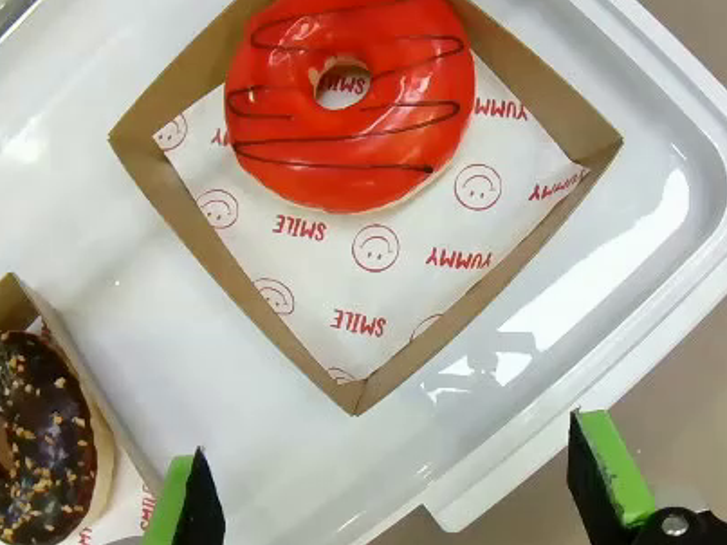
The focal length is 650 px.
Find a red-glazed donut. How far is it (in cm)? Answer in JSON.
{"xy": [356, 157], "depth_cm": 21.6}
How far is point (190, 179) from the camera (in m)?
0.260
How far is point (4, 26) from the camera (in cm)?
28.1
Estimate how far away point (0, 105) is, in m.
0.284
